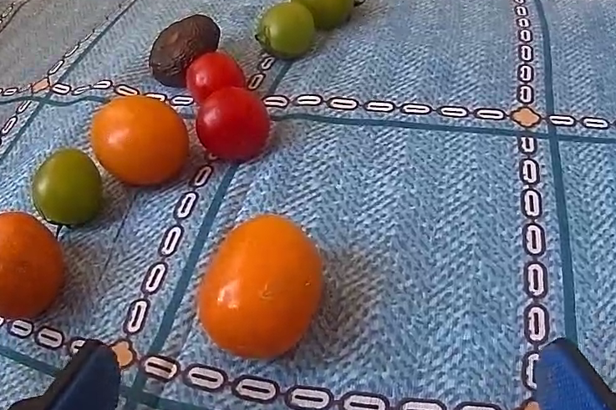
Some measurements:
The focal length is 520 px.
the dark avocado at pixel [192, 36] is the destination; in depth from the camera, the smooth orange fruit at pixel [262, 285] goes farther
The direction the dark avocado at pixel [192, 36] must move sideways to be horizontally centred in the image is right.
Looking at the image, the dark avocado at pixel [192, 36] is positioned relative to the smooth orange fruit at pixel [262, 285] in this vertical direction: up.
